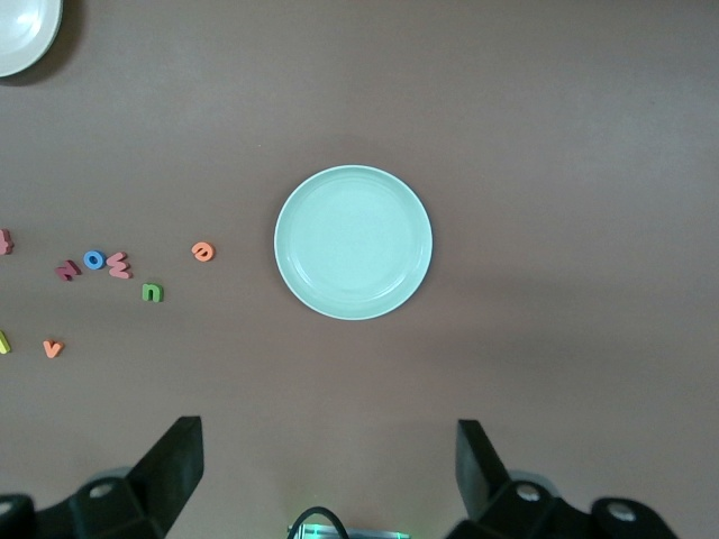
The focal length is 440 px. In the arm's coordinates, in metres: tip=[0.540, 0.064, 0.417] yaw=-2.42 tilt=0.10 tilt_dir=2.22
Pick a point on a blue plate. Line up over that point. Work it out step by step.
Blue plate: at (353, 233)
Going straight down, the gripper lands at: (352, 248)
Gap right in the picture ≈ 0.001 m
Gap up in the picture ≈ 0.021 m
Picture right, in the arm's axes = (cos(yaw), sin(yaw)) = (cos(-2.42), sin(-2.42)) = (-0.751, -0.661)
Picture up, in the arm's axes = (-sin(yaw), cos(yaw)) = (0.661, -0.751)
Move = gap right * picture right + gap up * picture up = 0.001 * (-0.751, -0.661) + 0.021 * (0.661, -0.751) = (0.013, -0.016) m
Goal = tip + move = (0.540, 0.064) + (0.013, -0.016) = (0.553, 0.048) m
Distance to move = sqrt(0.013^2 + (-0.016)^2) = 0.021 m
Lined up to begin with (within 0.02 m)? 0.021 >= 0.02, so no
